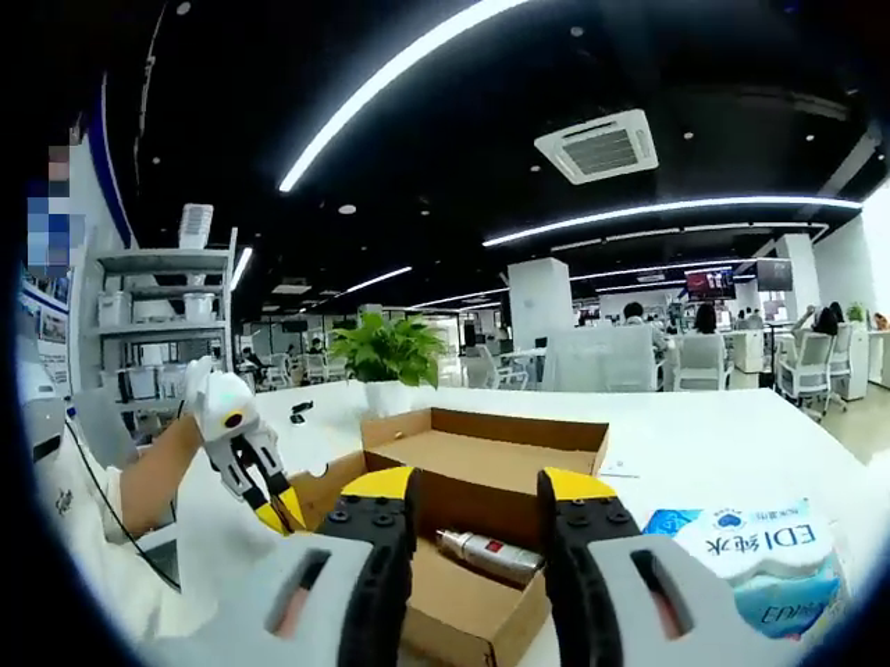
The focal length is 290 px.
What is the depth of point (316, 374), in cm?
478.8
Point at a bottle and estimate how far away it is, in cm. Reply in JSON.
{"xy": [505, 562], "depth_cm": 20.7}
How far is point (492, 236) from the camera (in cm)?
425.1
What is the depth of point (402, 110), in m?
1.704
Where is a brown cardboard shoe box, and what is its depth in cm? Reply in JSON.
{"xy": [480, 462], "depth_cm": 32.1}
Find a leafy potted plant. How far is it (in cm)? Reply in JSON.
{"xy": [391, 355], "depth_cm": 82.4}
